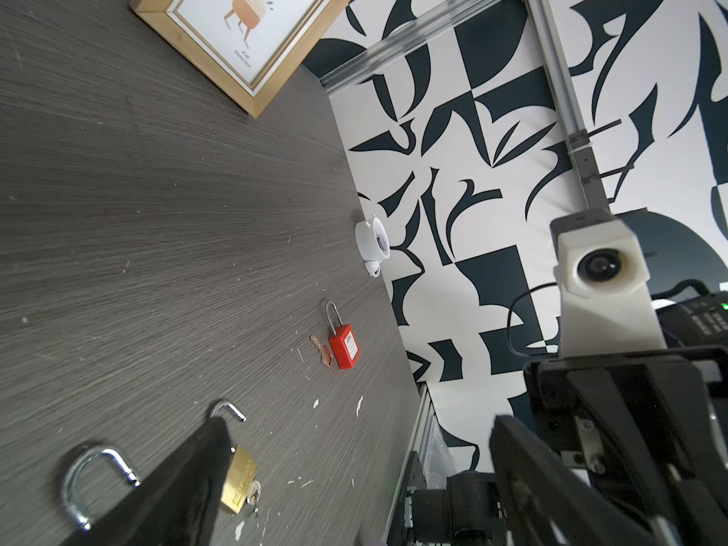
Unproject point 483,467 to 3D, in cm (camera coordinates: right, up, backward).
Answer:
(29.6, -44.8, -77.9)

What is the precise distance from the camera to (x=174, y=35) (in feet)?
0.898

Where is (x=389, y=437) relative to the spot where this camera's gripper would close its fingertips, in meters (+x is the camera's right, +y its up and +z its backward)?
(0.046, -0.209, -0.427)

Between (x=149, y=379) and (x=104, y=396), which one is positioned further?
(x=149, y=379)

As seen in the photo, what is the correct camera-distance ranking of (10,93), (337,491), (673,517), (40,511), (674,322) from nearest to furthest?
(673,517) < (40,511) < (10,93) < (674,322) < (337,491)

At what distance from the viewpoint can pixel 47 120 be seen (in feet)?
0.597

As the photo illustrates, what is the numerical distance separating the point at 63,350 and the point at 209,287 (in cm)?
10.7

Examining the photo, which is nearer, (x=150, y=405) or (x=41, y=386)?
(x=41, y=386)

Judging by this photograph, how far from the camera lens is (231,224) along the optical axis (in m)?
0.307

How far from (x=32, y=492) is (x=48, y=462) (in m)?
0.012

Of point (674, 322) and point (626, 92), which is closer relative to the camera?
point (674, 322)

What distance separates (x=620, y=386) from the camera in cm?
16.6

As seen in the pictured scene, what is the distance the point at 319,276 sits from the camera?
442 mm

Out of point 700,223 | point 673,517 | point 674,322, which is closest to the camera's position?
point 673,517

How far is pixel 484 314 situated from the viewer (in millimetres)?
716

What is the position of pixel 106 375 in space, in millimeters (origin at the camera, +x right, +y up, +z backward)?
(-154, -57, -182)

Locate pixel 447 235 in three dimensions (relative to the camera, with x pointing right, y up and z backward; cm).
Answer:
(19.5, 8.4, -71.2)

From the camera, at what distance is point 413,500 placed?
19.02 inches

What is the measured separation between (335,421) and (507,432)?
339mm

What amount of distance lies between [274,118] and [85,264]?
329mm

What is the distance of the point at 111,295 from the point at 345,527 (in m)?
0.334

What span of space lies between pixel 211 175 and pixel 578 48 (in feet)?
2.288

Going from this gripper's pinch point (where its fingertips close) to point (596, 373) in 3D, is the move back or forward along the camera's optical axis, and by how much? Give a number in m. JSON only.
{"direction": "forward", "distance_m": 0.077}

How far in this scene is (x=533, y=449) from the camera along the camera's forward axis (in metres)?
0.080

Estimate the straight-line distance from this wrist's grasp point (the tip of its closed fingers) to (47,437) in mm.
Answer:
170

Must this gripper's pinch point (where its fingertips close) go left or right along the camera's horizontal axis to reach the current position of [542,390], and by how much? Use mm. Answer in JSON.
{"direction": "right", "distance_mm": 111}

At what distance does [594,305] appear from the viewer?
0.177 m
